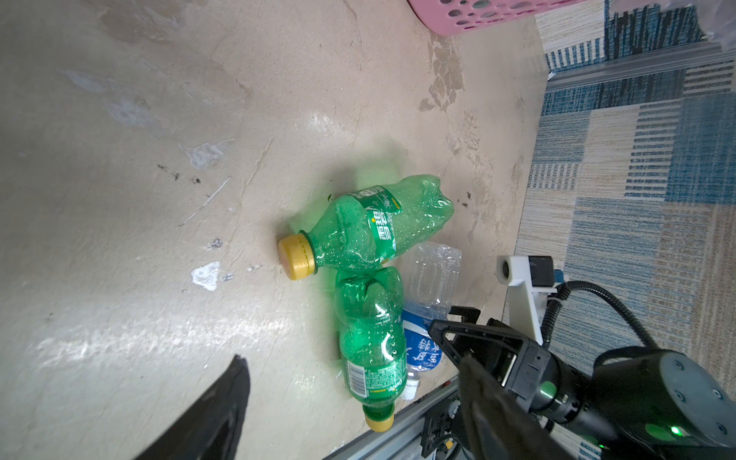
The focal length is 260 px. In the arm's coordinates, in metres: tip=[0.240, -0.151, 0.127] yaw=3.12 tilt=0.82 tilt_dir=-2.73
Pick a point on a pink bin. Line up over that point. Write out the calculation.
Pink bin: pixel (448, 16)
Spot straight below the gripper: (232, 284)
Error right in the picture ~ 0.205 m
Error up in the picture ~ 0.216 m
Picture right, in the arm's axes = (cos(yaw), sin(yaw)) = (cos(3.12), sin(3.12)) = (-1.000, 0.022)
Picture up, in the arm's axes = (-sin(yaw), cos(yaw)) = (-0.022, -1.000)
Move = error right * picture right + error up * picture up = 0.205 * (-1.000, 0.022) + 0.216 * (-0.022, -1.000) = (-0.210, -0.211) m
New position = tip + move = (0.240, -0.151) + (-0.210, -0.211) = (0.030, -0.362) m
Distance to move = sqrt((-0.210)**2 + (-0.211)**2) = 0.298 m
Lined up before the move (within 0.02 m)? 0.298 >= 0.02, so no
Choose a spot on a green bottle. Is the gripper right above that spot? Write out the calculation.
Green bottle: pixel (379, 219)
Spot straight below the gripper: (232, 284)
Error right in the picture ~ 0.090 m
Error up in the picture ~ 0.038 m
Picture right, in the arm's axes = (cos(yaw), sin(yaw)) = (cos(3.12), sin(3.12)) = (-1.000, 0.022)
Picture up, in the arm's axes = (-sin(yaw), cos(yaw)) = (-0.022, -1.000)
Move = error right * picture right + error up * picture up = 0.090 * (-1.000, 0.022) + 0.038 * (-0.022, -1.000) = (-0.091, -0.036) m
New position = tip + move = (0.240, -0.151) + (-0.091, -0.036) = (0.149, -0.187) m
Distance to move = sqrt((-0.091)**2 + (-0.036)**2) = 0.098 m
Lined up (within 0.02 m)? 0.098 >= 0.02, so no
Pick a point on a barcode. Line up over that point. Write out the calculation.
Barcode: pixel (356, 372)
Spot straight below the gripper: (232, 284)
Error right in the picture ~ 0.083 m
Error up in the picture ~ -0.086 m
Picture right, in the arm's axes = (cos(yaw), sin(yaw)) = (cos(3.12), sin(3.12)) = (-1.000, 0.022)
Picture up, in the arm's axes = (-sin(yaw), cos(yaw)) = (-0.022, -1.000)
Move = error right * picture right + error up * picture up = 0.083 * (-1.000, 0.022) + (-0.086) * (-0.022, -1.000) = (-0.081, 0.088) m
New position = tip + move = (0.240, -0.151) + (-0.081, 0.088) = (0.159, -0.063) m
Distance to move = sqrt((-0.081)**2 + 0.088**2) = 0.120 m
Lined up before the move (within 0.02 m)? 0.120 >= 0.02, so no
